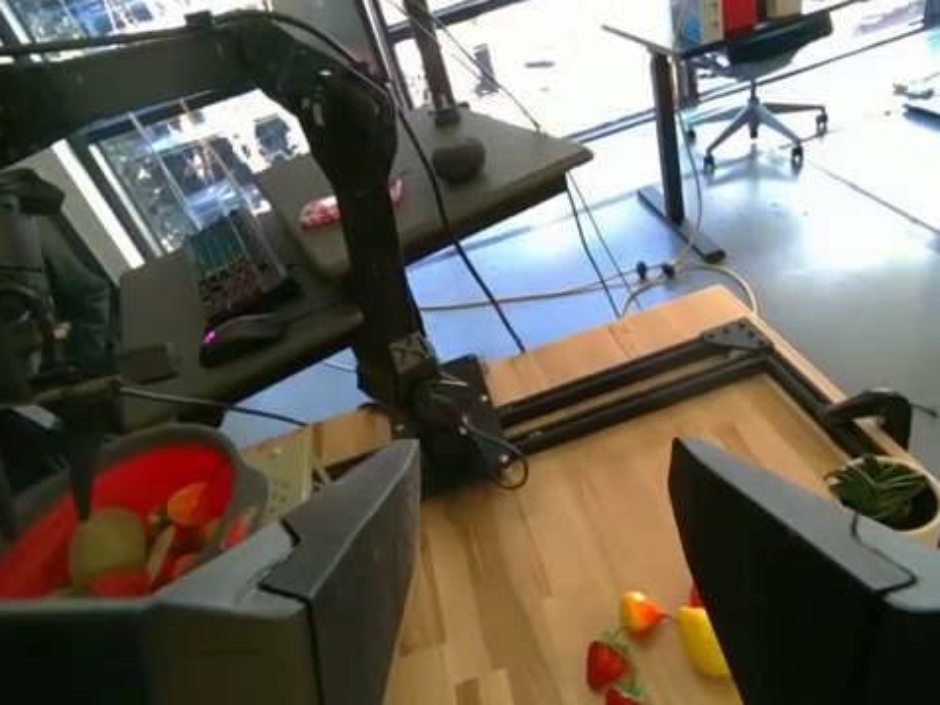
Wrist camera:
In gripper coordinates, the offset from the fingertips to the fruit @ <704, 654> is one hundred forty-two millimetres to the right, three hundred sixteen millimetres down and two hundred sixty-two millimetres forward.
